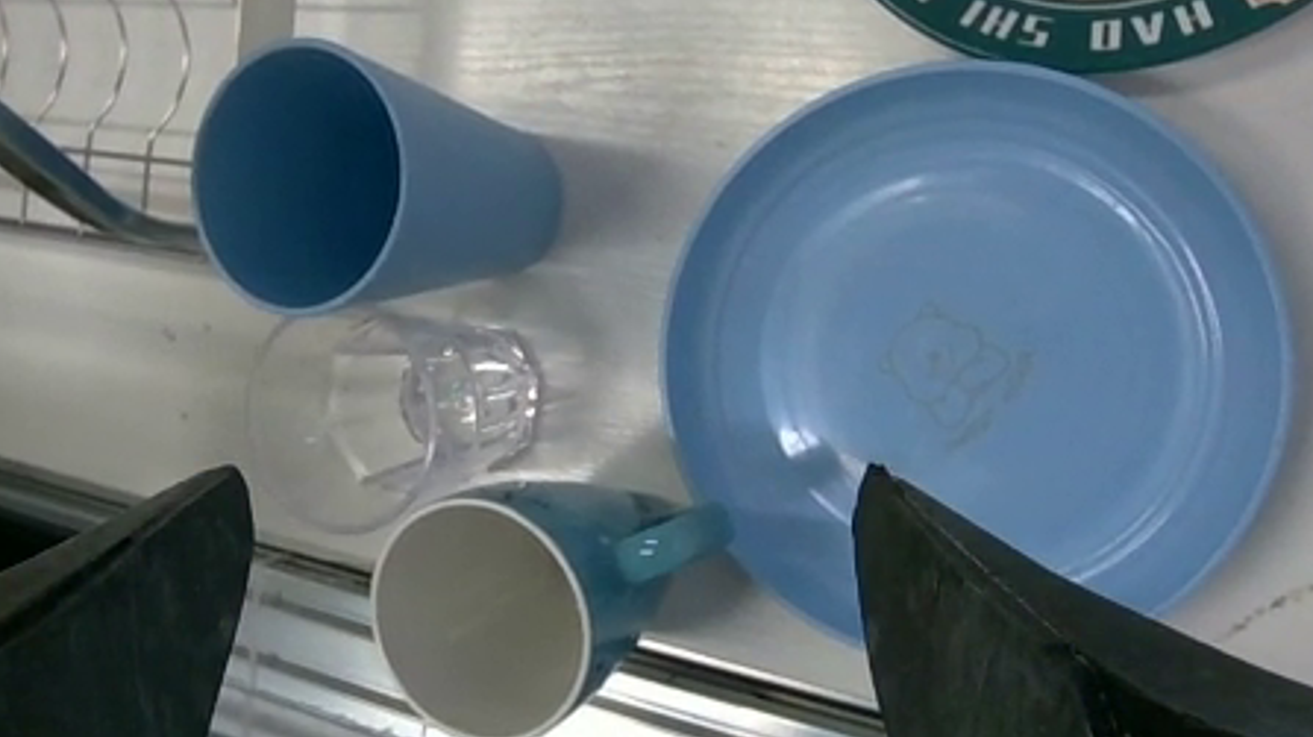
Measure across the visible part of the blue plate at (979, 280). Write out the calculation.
True span ≈ 19.7 cm
Edge pixels: (663, 372), (1284, 318)
Span in the image = √((1284 - 663)² + (372 - 318)²) = 623 px
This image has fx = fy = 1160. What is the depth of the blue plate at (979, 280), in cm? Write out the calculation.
Depth = focal length × true span / span in the image = 1160 × 19.7 / 623 = 36.7 cm
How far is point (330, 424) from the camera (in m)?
0.525
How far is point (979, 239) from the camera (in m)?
0.391
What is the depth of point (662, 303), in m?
0.449
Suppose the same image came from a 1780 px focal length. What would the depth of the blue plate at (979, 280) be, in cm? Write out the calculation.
Depth = focal length × true span / span in the image = 1780 × 19.7 / 623 = 56.3 cm
